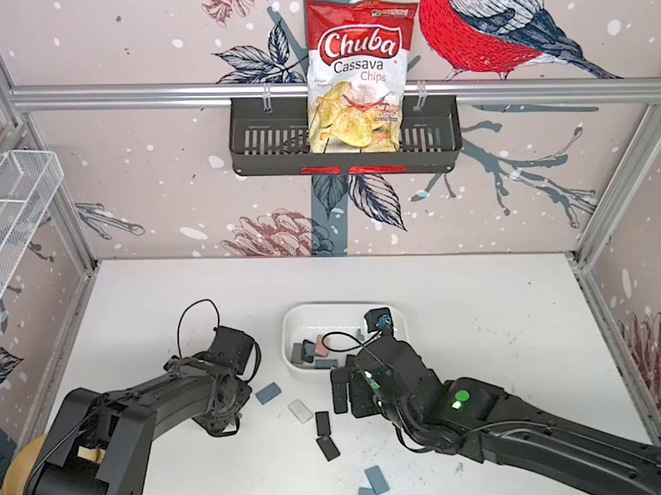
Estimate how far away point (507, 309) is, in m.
1.136
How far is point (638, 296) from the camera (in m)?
1.112
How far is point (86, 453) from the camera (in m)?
0.539
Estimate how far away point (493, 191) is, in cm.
117.3
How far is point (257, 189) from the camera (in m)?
1.149
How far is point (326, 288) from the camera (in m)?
1.214
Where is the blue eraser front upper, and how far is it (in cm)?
(377, 480), 89.3 cm
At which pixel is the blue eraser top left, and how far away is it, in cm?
(269, 391), 99.9 cm
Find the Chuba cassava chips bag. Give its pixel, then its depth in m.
(357, 51), 0.866 m
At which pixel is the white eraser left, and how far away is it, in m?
(296, 406), 0.980 m
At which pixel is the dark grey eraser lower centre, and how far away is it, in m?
(327, 448), 0.926 m
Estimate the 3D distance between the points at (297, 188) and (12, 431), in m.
0.747
